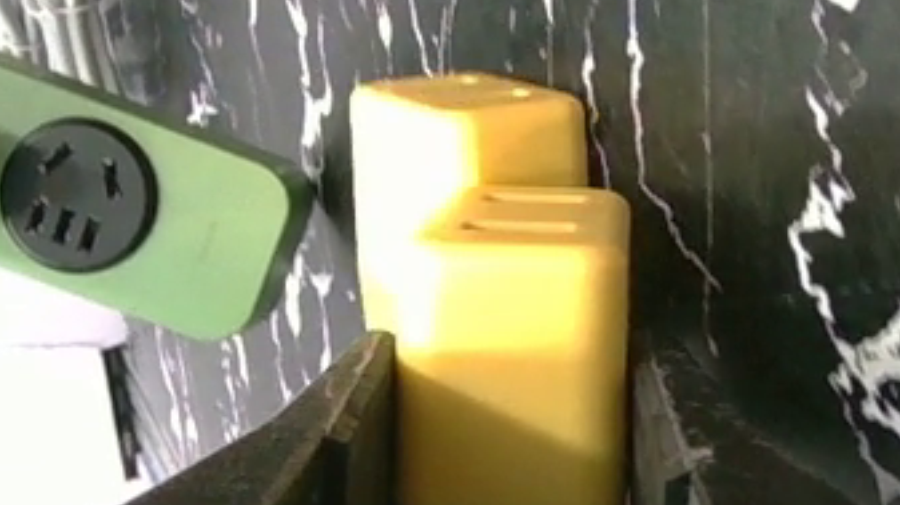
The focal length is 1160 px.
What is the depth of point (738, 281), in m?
0.151
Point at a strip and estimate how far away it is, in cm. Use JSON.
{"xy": [20, 209], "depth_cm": 26.8}
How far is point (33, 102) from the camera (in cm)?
26.7
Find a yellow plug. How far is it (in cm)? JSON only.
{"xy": [514, 396], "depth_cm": 13.2}
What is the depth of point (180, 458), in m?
0.604
